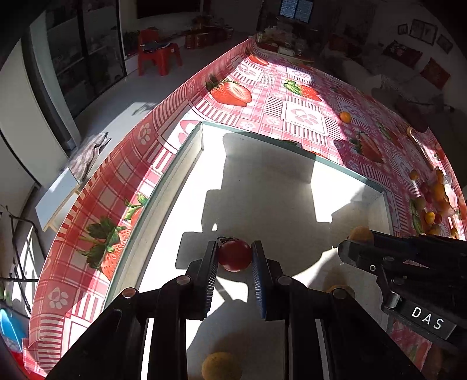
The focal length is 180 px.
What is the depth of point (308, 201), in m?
0.162
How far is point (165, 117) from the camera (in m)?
0.154
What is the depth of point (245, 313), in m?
0.108
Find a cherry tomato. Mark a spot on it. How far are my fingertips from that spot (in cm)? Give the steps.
Where the fingertips would meet: pixel (234, 246), depth ≈ 13.1 cm
Cherry tomato: pixel (234, 255), depth ≈ 11.2 cm
Ahead = object depth − fingertip depth = 11.2 − 13.1 = -1.9 cm
Right of the fingertips ≈ 0.0 cm
Down from the fingertips ≈ 0.1 cm
Total distance = √(ahead² + right² + down²) = √((-1.9)² + 0.0² + 0.1²) = 1.9 cm
